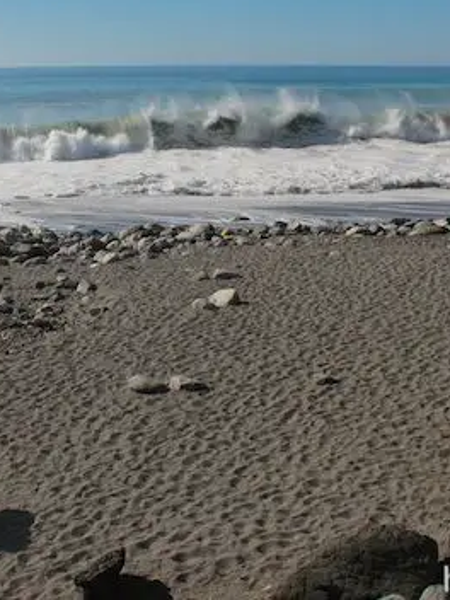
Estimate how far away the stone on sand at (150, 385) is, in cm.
869.5
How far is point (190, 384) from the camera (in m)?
8.703
